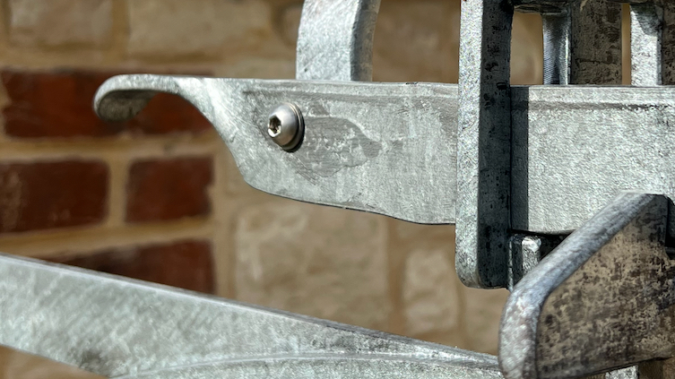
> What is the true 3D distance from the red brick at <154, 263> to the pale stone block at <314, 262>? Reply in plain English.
The real-world distance between the red brick at <154, 263> and the pale stone block at <314, 262> is approximately 18 cm.
